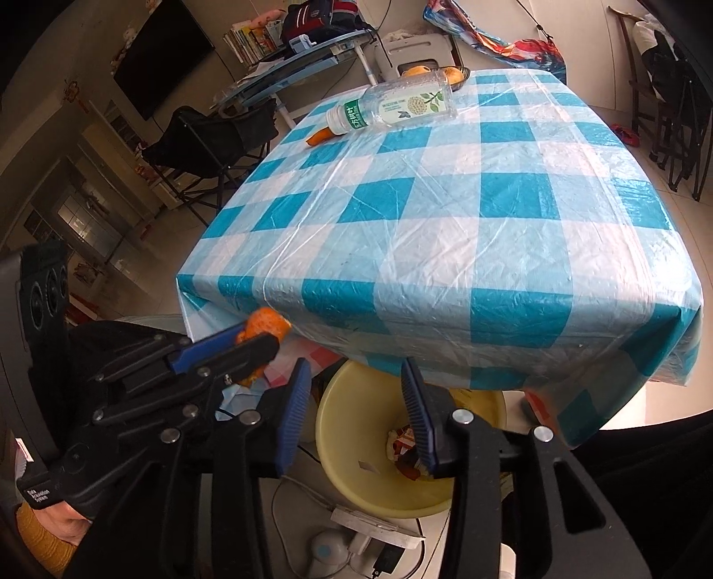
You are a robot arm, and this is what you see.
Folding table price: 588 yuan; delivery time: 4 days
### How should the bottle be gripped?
Gently, around its middle

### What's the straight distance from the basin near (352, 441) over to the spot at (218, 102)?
roughly 152.7 cm

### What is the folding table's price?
The folding table's price is 588 yuan.

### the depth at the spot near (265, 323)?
roughly 15.0 cm

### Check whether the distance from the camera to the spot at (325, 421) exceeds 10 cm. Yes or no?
yes

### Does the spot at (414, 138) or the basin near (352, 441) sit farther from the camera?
the basin near (352, 441)

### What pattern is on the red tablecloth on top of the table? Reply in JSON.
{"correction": "the tablecloth on top is blue and white, not red", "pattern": "checked"}

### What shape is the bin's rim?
The bin's rim is round.

